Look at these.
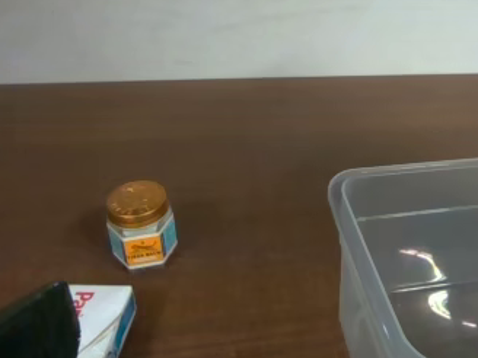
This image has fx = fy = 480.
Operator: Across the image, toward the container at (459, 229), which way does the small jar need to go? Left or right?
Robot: right
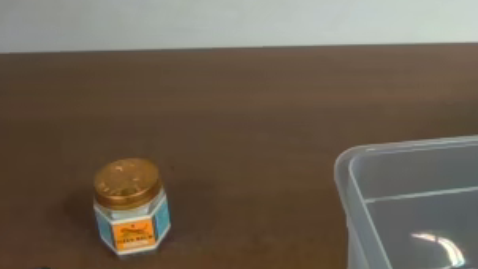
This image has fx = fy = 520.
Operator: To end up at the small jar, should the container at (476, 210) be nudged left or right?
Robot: left
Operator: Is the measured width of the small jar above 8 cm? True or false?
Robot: false
